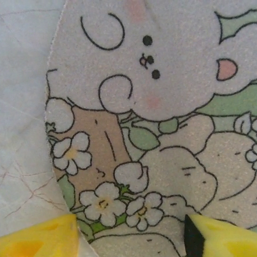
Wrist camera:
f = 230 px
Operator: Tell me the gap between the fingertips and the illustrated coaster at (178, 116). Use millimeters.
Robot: 48 millimeters from the fingertips.
